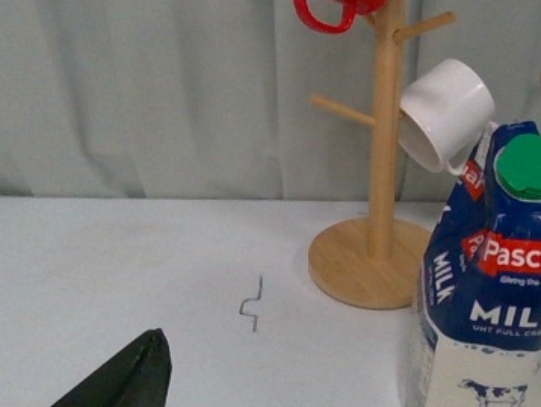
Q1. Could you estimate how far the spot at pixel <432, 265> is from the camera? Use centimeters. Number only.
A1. 34.0

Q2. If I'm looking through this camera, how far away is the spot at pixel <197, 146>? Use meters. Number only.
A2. 0.598

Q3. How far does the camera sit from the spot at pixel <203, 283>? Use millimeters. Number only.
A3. 531

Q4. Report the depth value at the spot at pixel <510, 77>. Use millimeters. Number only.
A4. 522

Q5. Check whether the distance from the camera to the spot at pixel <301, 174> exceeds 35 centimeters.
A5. yes

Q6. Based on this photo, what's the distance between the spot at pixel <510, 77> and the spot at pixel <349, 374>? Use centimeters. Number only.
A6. 29.9

